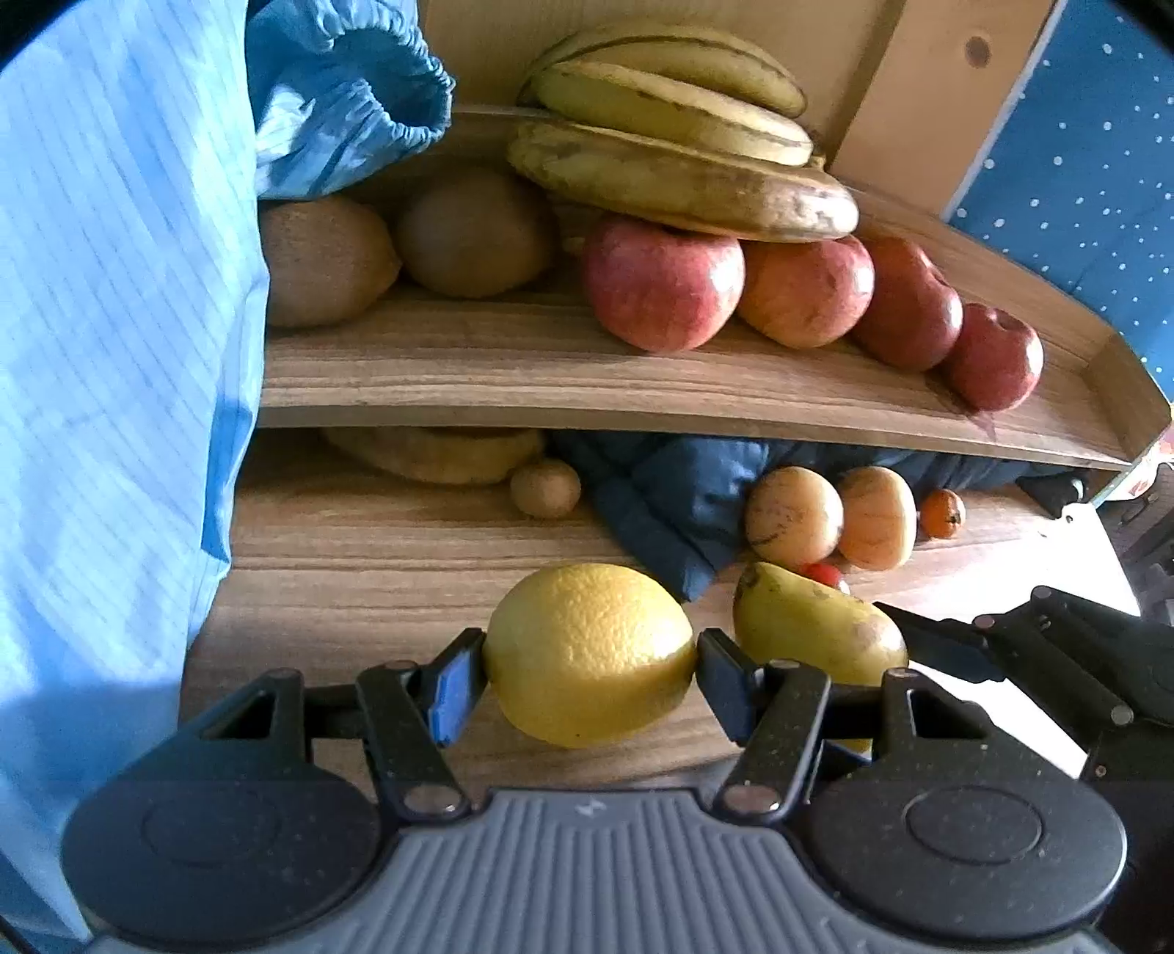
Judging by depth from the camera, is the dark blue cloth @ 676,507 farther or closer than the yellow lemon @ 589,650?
Farther

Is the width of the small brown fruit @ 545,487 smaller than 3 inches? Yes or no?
Yes

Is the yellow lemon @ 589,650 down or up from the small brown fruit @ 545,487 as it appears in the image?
Down

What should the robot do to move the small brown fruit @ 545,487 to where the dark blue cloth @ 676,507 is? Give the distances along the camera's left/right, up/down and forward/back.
Right: 2.2 inches / down: 0.3 inches / forward: 0.0 inches

